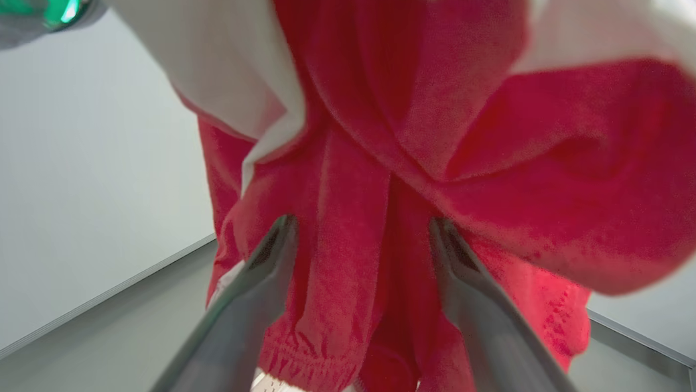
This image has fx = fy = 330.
<question>distance camera point [132, 63]
Measure in inches. Round it.</question>
<answer>About 19 in</answer>
<question>how far apart point [106, 149] and point [45, 96]
Measure in inches. Round it.</question>
<answer>About 4 in</answer>
<question>Give me the depth of point [95, 268]. Measure in inches. Round it.</question>
<answer>About 22 in</answer>
<question>Report the point-to-point distance between point [69, 205] and point [658, 368]. Measure in inches. Round it.</question>
<answer>About 42 in</answer>
<question>Compute the depth of point [69, 205] in camera coordinates. Measure in inches. Round it.</question>
<answer>About 19 in</answer>
<question>If I drew a straight line from point [95, 268] to point [132, 63], how long would it be (inches)? Round it.</question>
<answer>About 13 in</answer>
<question>Does point [106, 149] lie beyond 8 in of the camera? (Y/N)</question>
<answer>Y</answer>
<question>Which is the closer of the two, point [45, 96] or point [14, 379]?</question>
<answer>Point [45, 96]</answer>
